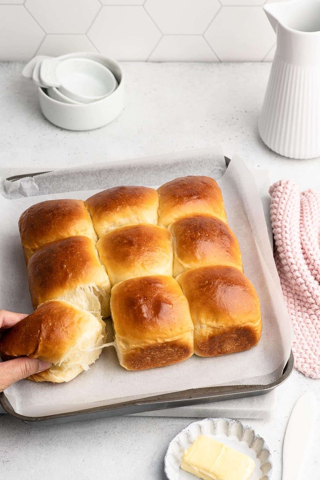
Q1. does the pitcher spout at [271, 15] sit closer to the lens than the golden brown dinner roll at [151, 323] does
A1. no

Q2. does the point at [171, 311] sit closer to the lens than the point at [144, 35] does
A2. yes

Q3. Could you estimate how far the white ceramic bowl at [86, 110] is from the camera (centimetres)? No need to be exact. Reply in plain English.
A3. Looking through the camera, the white ceramic bowl at [86, 110] is about 98 cm away.

Q4. What's the 3D distance the golden brown dinner roll at [151, 323] to the pitcher spout at [271, 15] (centimetres)? No need to be exact. Reply in plain English.
A4. The golden brown dinner roll at [151, 323] and the pitcher spout at [271, 15] sit about 37 cm from each other.

Q5. Give the depth of the point at [113, 116] relative to the camera. Measure in centimetres. No need to be exact. Reply in plain English.
A5. The picture puts the point at [113, 116] at a depth of 101 cm.

